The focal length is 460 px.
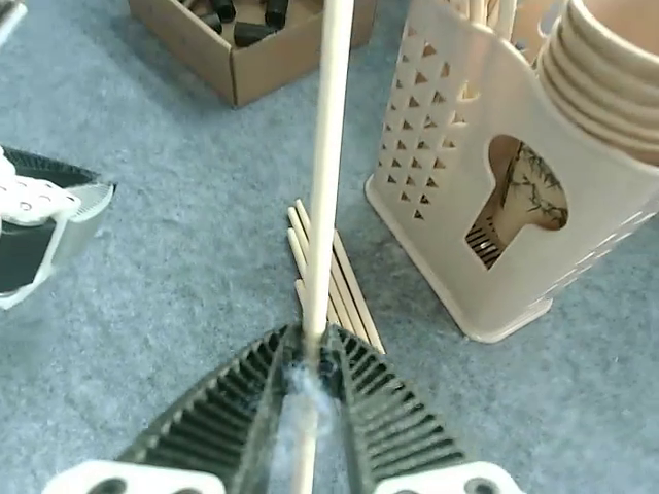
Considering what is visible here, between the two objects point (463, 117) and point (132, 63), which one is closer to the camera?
point (463, 117)

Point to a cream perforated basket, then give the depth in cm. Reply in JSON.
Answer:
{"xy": [443, 197], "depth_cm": 25.6}

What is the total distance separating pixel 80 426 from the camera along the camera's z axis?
0.236 metres

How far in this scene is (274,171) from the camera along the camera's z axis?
0.332m

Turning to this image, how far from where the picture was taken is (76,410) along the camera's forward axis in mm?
240

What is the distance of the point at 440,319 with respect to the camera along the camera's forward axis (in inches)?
11.51

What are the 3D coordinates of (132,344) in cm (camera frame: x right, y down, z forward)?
(-11.7, 5.4, 26.1)

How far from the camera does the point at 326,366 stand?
0.114 meters

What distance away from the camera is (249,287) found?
0.286 meters

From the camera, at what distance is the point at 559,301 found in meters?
0.311

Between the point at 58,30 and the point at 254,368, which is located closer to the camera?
the point at 254,368

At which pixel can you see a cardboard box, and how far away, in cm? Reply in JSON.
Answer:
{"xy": [264, 70], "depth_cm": 34.5}

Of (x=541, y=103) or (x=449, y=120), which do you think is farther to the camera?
(x=449, y=120)

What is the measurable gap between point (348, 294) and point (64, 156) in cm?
21.7

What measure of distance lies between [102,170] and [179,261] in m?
0.091

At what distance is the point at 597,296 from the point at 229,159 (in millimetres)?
273

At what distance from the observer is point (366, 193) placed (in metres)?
0.329

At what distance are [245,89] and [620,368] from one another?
1.039 ft

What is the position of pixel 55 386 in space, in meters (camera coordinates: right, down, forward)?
(-0.151, 0.073, 0.244)
